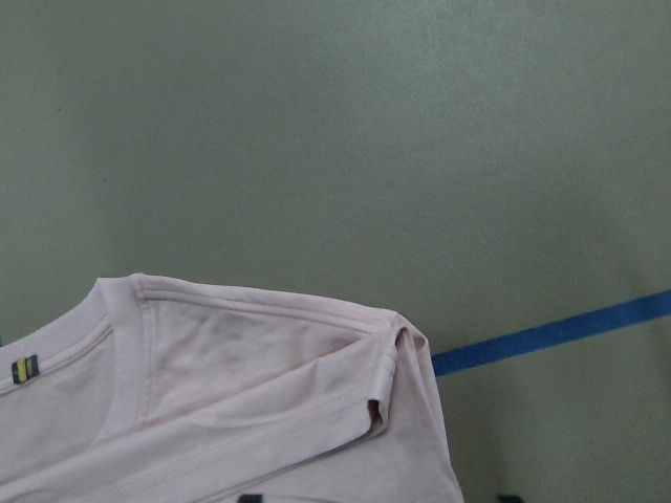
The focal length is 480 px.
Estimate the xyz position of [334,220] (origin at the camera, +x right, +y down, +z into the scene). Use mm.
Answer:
(-1, -14, 234)

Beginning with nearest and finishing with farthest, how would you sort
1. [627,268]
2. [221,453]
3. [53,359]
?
[627,268] < [221,453] < [53,359]

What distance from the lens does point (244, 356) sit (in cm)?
23.5

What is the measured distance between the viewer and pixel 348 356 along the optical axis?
223mm

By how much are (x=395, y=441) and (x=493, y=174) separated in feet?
0.42

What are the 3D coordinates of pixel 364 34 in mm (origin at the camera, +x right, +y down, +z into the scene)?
(14, -106, 239)

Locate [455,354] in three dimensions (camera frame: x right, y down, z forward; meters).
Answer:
(0.053, 0.047, 0.218)

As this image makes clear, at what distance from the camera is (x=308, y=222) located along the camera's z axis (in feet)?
0.78

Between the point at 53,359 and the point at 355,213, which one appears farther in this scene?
the point at 53,359

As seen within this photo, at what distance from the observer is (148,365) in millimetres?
246

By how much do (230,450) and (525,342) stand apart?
0.15 m

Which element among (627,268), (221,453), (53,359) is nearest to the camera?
(627,268)

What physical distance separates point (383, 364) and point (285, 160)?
0.11 m

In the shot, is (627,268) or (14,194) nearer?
(627,268)

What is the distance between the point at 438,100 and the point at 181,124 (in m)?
0.13

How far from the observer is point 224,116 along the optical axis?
0.25 m

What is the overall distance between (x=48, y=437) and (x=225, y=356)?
10.8cm

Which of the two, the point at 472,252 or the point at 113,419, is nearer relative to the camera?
the point at 472,252

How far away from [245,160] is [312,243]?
0.06 meters

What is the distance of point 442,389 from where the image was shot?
217 millimetres

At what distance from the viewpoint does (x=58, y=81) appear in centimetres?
27.1

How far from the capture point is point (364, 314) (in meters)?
0.22

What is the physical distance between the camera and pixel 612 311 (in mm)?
207
